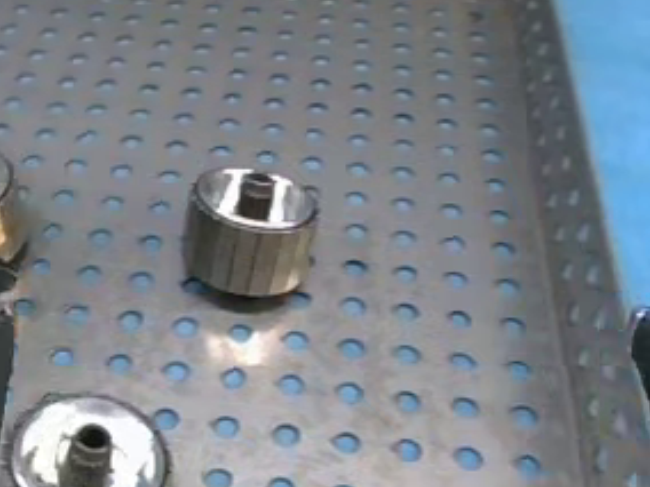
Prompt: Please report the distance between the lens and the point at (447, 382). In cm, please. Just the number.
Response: 23.1

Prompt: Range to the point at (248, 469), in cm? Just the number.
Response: 20.6

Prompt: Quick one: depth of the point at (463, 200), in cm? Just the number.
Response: 28.0

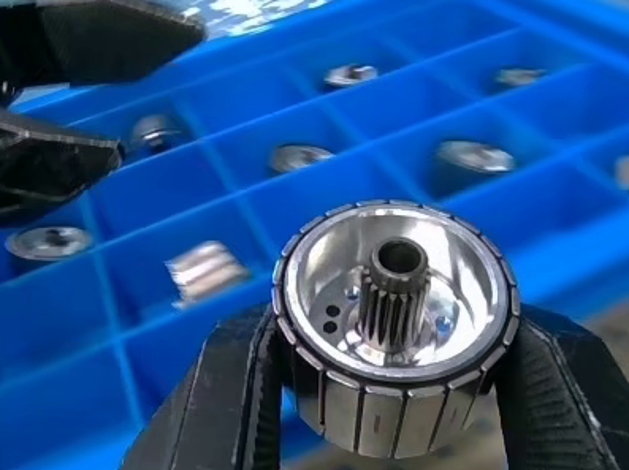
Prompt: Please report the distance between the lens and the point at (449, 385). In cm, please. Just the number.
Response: 8.1

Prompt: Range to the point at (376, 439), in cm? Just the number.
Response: 9.1

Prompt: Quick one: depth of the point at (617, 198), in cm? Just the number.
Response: 20.1

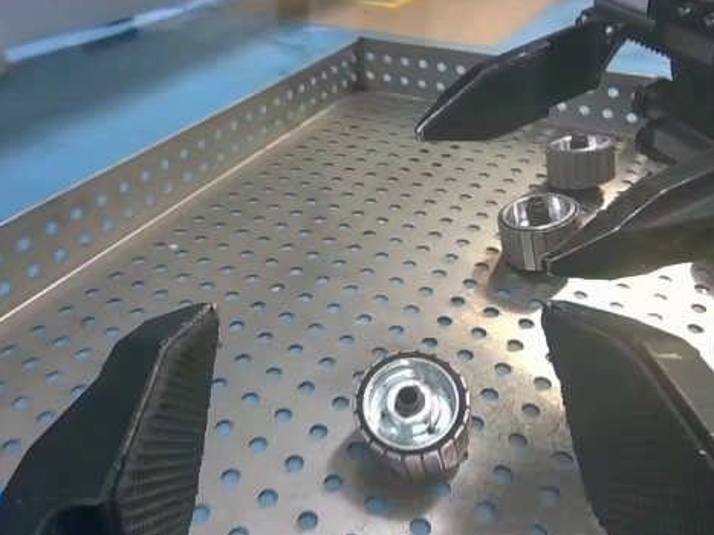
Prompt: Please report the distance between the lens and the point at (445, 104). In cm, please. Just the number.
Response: 20.5

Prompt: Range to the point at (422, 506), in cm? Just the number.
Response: 18.1

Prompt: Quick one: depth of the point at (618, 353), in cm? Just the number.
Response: 8.5

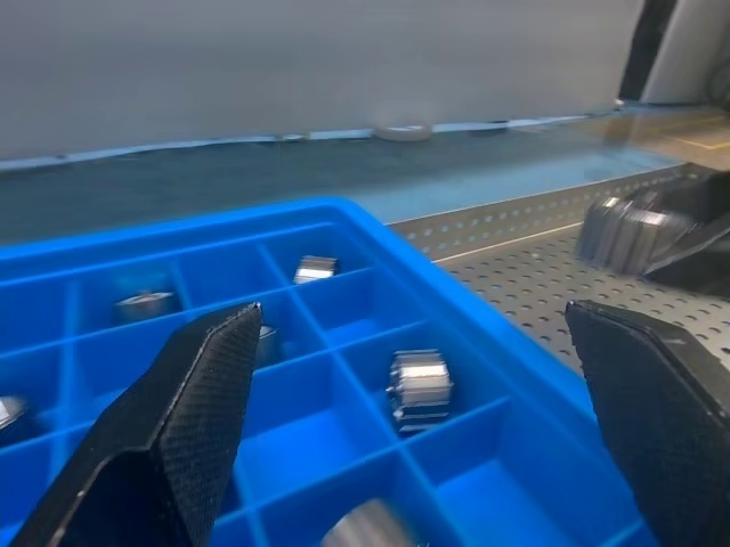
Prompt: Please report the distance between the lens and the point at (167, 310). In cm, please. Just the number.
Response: 23.9

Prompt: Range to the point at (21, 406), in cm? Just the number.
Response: 17.9

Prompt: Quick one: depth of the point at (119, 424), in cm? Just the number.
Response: 6.1

